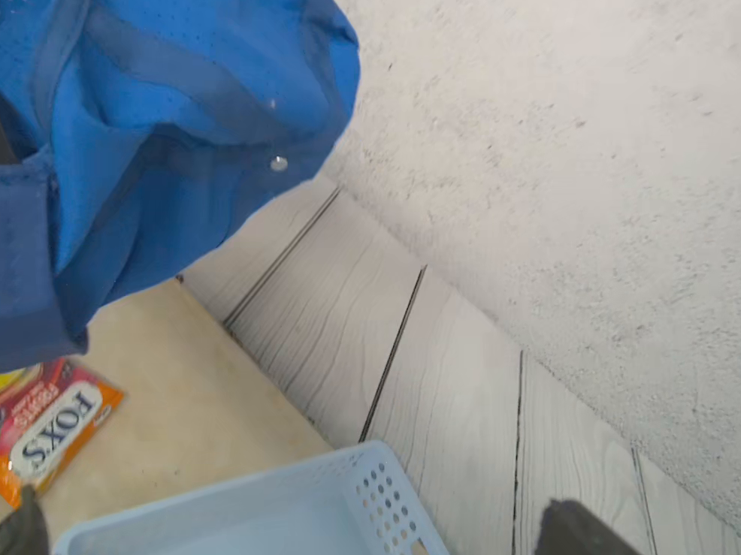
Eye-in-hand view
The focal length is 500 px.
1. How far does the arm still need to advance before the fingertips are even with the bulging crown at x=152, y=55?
about 10.0cm
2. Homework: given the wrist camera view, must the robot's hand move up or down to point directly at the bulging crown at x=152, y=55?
up
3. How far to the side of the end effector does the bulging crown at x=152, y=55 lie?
left by 4.8cm
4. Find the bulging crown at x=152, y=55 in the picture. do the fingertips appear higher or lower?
lower
